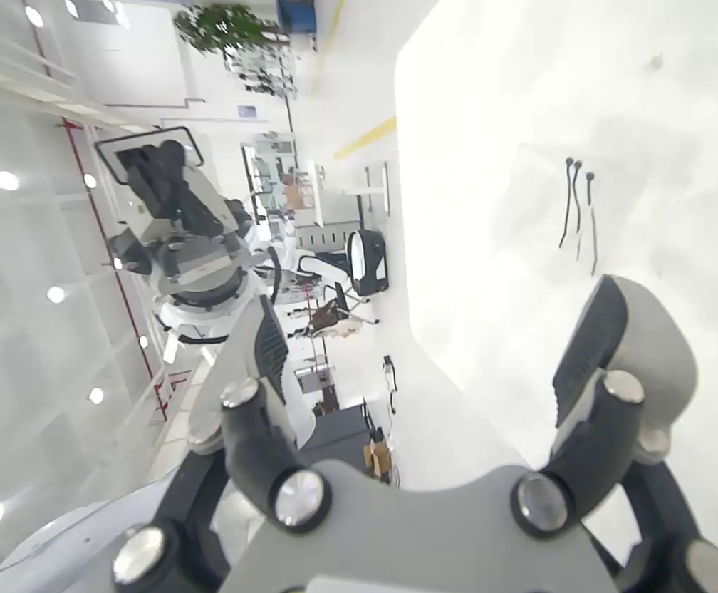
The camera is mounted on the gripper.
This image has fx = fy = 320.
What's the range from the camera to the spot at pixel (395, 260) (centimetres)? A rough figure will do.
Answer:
302 centimetres
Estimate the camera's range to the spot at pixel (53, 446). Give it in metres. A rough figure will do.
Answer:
6.66 metres
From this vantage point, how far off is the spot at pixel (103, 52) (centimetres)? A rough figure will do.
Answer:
668 centimetres
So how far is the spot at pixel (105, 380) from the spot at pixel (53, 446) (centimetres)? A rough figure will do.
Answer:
148 centimetres
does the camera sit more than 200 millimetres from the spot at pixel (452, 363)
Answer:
yes
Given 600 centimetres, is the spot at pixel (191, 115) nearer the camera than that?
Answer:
no
